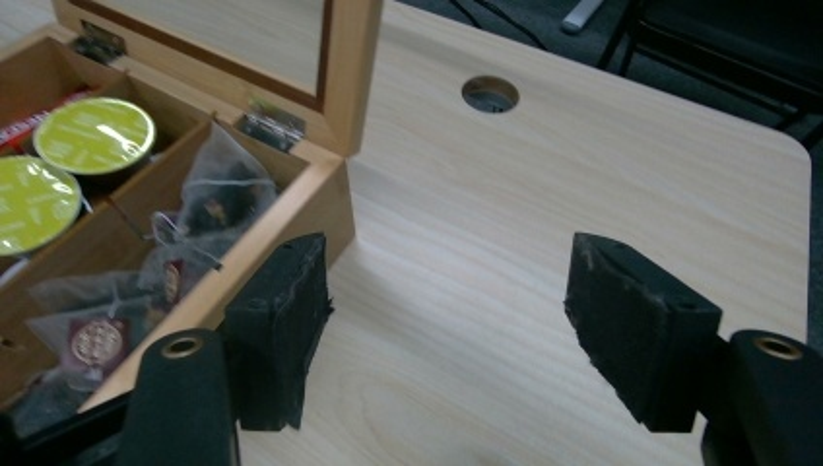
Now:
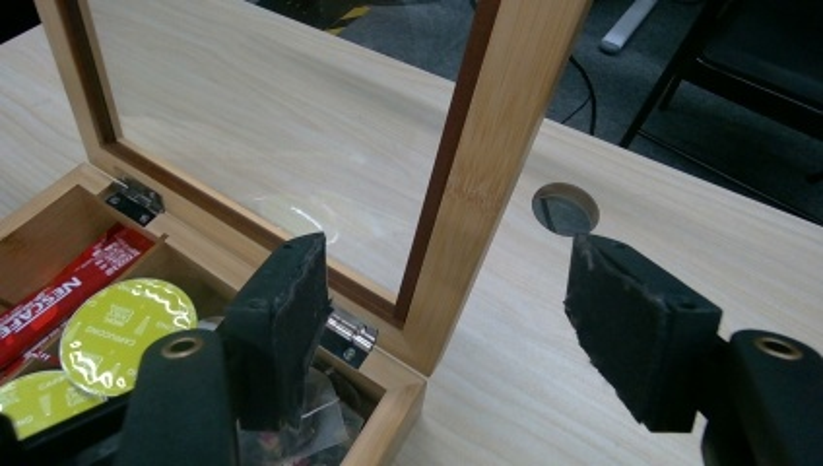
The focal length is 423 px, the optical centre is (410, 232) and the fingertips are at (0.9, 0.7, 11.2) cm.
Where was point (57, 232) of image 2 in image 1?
[28, 77]
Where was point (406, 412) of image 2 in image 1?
[328, 178]
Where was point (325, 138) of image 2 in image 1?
out of view
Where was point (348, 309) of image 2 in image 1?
[281, 108]
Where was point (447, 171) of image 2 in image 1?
out of view
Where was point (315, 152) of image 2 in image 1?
out of view
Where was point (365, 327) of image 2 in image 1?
[295, 123]
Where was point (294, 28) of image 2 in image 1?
out of view
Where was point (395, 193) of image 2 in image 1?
out of view
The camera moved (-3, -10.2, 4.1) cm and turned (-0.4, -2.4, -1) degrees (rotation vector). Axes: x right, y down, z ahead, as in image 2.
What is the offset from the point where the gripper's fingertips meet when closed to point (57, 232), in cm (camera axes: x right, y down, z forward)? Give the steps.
In image 1: (28, 77)
Lens distortion: small
With the camera's turn undone = (28, 77) rotated by (0.4, 2.4, 1) degrees = (61, 73)
Parallax in y = 73 - 232 = -159 px
Pixels from centre = 73 - 232 = -159 px
Depth = (focal length × move down - pixels from centre × move ahead) / parallax = (423 × (-10.2) - (-159) × 4.1) / (-159) = (-4314.6 - (-651.9)) / (-159) = -3662.7 / (-159) = 23.0 cm
Right of the camera ≈ -19.4 cm
Down from the camera ≈ 0.0 cm
Offset = (right, down, depth) - fingertips = (-19.4, 0.0, 23.0) - (0.9, 0.7, 11.2) = (-20.3, -0.7, 11.8) cm
Between the fingers? no
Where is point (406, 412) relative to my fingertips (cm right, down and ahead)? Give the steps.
In image 1: (328, 178)
Lens distortion: small
With the camera's turn undone = (328, 178) rotated by (0.4, 2.4, 1) degrees = (347, 174)
Parallax in y = 174 - 412 = -238 px
Pixels from centre = 174 - 232 = -58 px
Depth = (focal length × move down - pixels from centre × move ahead) / parallax = (423 × (-10.2) - (-58) × 4.1) / (-238) = (-4314.6 - (-237.8)) / (-238) = -4076.8 / (-238) = 17.1 cm
Right of the camera = (x - centre x) × depth / focal length = (406 - 410) × 17.1 / 423 = -0.2 cm
Down from the camera = (y - centre y) × depth / focal length = (412 - 232) × 17.1 / 423 = 7.3 cm
Offset = (right, down, depth) - fingertips = (-0.2, 7.3, 17.1) - (0.9, 0.7, 11.2) = (-1.1, 6.6, 5.9) cm
Between the fingers? no
